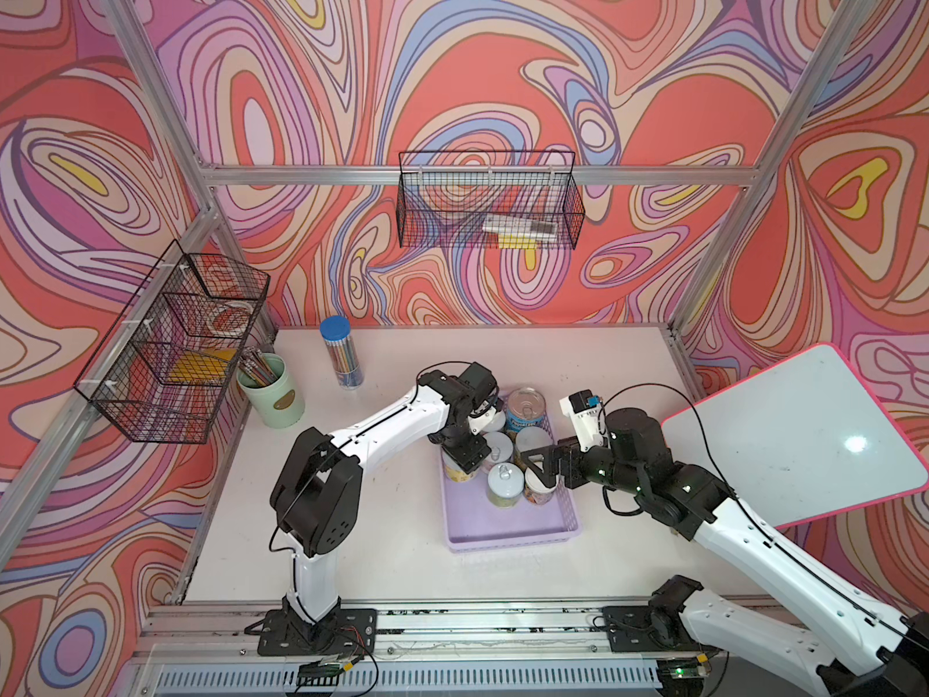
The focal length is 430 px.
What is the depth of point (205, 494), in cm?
95.7
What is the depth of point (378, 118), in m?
0.85
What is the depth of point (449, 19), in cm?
73.1
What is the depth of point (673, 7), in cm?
72.3
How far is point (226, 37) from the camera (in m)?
0.73
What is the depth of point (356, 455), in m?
0.50
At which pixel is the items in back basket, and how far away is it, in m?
(514, 232), 0.922 m
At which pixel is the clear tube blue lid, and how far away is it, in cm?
(335, 332), 94.4 cm
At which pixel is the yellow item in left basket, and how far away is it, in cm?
(204, 365), 72.3 cm
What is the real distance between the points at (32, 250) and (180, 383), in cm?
27.9
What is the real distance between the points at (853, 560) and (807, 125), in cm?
78.9
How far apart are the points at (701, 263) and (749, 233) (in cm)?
14.4
